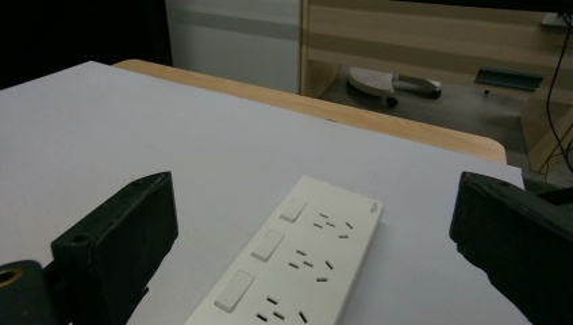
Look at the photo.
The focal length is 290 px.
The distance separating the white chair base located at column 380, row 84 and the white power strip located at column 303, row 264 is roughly 1756 mm.
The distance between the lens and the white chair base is 1790 mm.
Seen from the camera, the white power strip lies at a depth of 220 mm.
